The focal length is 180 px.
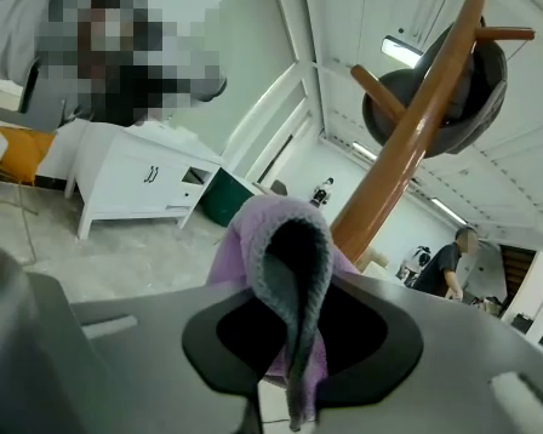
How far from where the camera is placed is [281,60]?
1.858 meters

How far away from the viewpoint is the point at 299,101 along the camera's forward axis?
9.492 ft

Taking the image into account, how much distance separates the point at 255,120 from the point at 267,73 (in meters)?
0.647

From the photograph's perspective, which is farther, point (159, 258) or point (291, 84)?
point (291, 84)

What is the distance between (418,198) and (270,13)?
4.890 m

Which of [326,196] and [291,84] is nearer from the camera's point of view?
[291,84]

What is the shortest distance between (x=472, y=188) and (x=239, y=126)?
4232 mm

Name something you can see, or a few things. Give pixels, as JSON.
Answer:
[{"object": "black bag", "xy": [453, 107]}]

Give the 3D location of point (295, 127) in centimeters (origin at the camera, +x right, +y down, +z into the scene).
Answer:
(43.1, -176.6, 333.0)

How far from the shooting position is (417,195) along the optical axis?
3.703 metres

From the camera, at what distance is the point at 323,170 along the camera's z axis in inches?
174.57

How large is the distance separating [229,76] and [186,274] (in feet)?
6.182

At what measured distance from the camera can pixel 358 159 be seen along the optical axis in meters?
4.103

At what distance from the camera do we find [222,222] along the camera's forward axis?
2268 mm

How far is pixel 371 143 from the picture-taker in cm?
332.5

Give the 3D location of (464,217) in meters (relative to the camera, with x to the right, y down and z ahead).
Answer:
(4.495, 0.258, 2.913)

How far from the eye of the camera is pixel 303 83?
8.057 ft

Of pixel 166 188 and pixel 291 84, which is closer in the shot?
pixel 166 188
